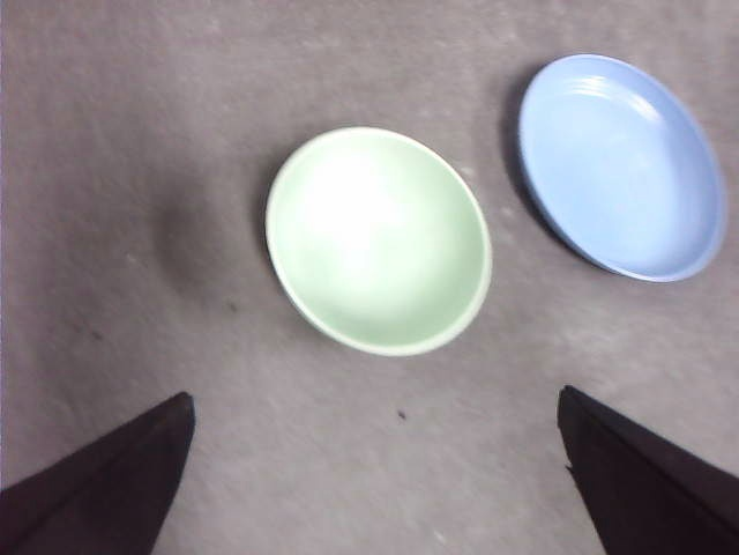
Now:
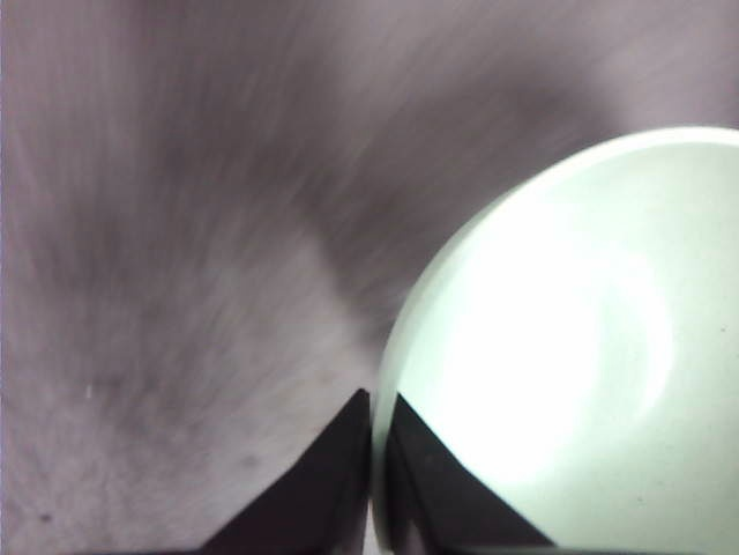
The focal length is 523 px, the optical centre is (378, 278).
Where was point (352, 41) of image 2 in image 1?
[294, 79]
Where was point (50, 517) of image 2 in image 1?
[98, 337]
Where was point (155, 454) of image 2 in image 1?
[173, 299]
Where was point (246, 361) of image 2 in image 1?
[233, 246]
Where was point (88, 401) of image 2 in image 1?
[130, 263]
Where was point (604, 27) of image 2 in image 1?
[431, 85]
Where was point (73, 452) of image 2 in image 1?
[118, 295]
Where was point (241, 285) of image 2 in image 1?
[230, 202]
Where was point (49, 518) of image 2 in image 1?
[97, 338]
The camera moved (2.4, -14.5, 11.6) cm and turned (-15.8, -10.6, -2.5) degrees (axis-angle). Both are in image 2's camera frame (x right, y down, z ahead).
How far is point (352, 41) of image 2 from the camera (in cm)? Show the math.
Match in image 1: (294, 79)
Lens distortion: small
Without the rotation = (294, 79) rotated by (15.8, 10.6, 2.5) degrees = (400, -109)
Disparity in y = -109 − 41 = -150 px
Pixels from centre = -109 − 278 = -387 px
Depth = (focal length × move down − pixels from centre × move ahead) / disparity = (523 × (-14.5) − (-387) × 11.6) / (-150) = (-7583.5 − (-4489.2)) / (-150) = -3094.3 / (-150) = 20.6 cm
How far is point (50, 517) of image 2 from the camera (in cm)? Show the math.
Match in image 1: (98, 337)
Lens distortion: small
Without the rotation = (98, 337) rotated by (15.8, 10.6, 2.5) degrees = (212, 183)
Disparity in y = 183 − 517 = -334 px
Pixels from centre = 183 − 278 = -95 px
Depth = (focal length × move down − pixels from centre × move ahead) / disparity = (523 × (-14.5) − (-95) × 11.6) / (-334) = (-7583.5 − (-1102)) / (-334) = -6481.5 / (-334) = 19.4 cm
